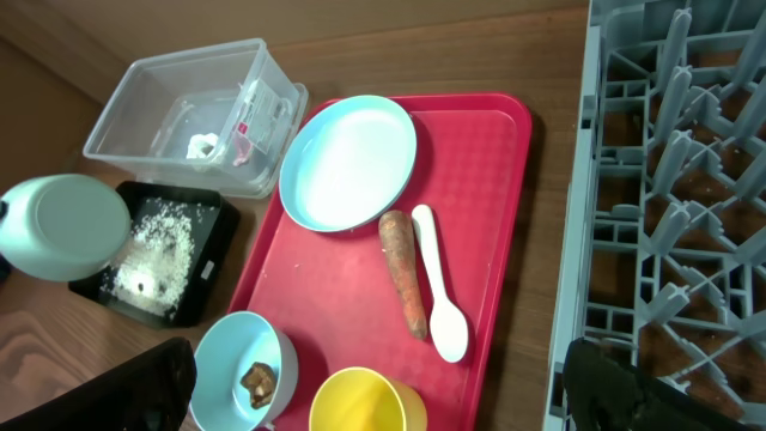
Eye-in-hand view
Hit the pale blue bowl at pixel (243,341) from its right side, as seen in the image: would it move toward the picture's middle? Answer: no
Suppose a fan blew on the pale blue bowl at pixel (243,341) from the side that faces away from the centre of the picture. Which way would it get pushed, left or right? Answer: right
